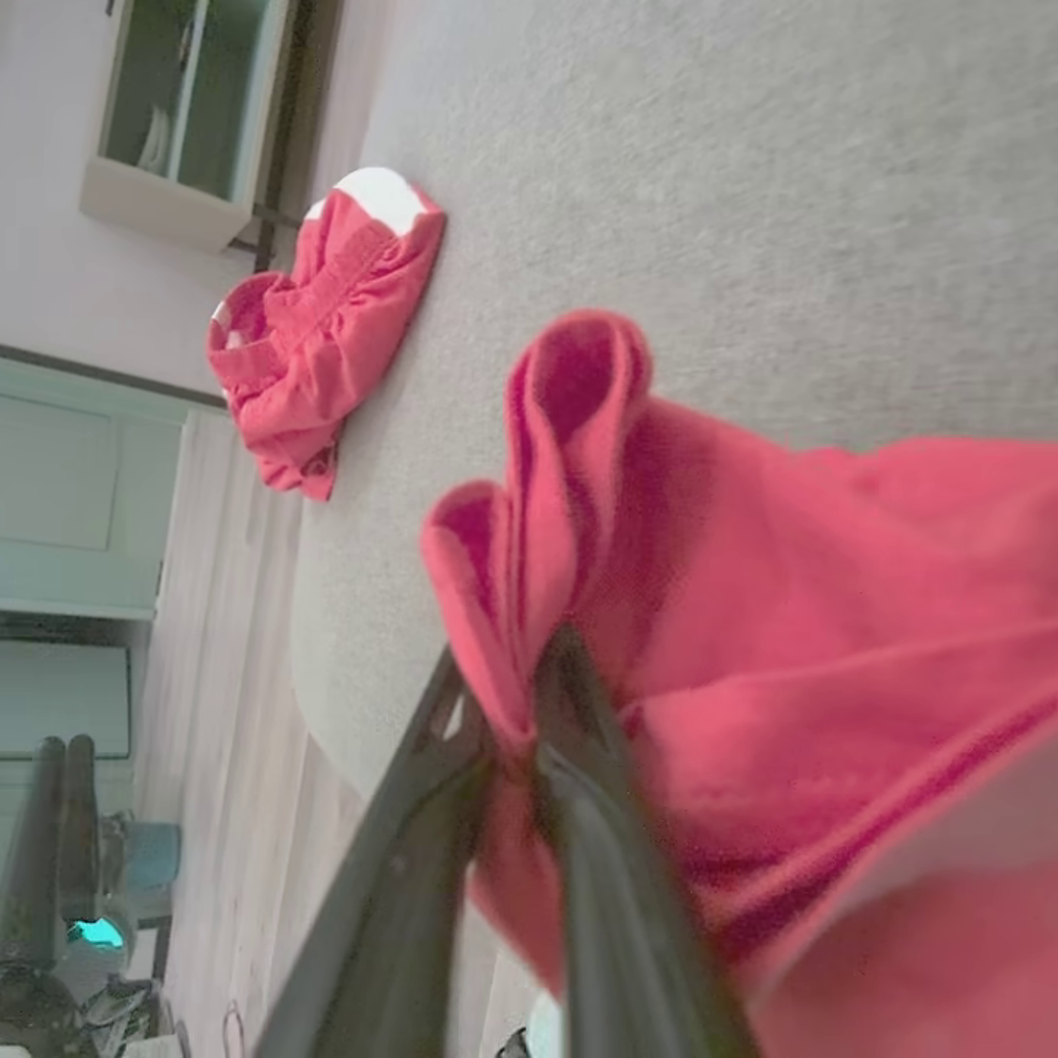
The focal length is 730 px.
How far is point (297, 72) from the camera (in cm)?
203.8
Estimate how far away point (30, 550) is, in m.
2.70
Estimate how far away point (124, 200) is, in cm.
176.7
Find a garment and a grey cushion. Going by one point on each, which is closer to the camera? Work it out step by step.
Garment: pixel (309, 325), depth ≈ 33.9 cm
Grey cushion: pixel (1041, 218), depth ≈ 11.4 cm
Comparison: 11.4 < 33.9
Closer to the camera: grey cushion
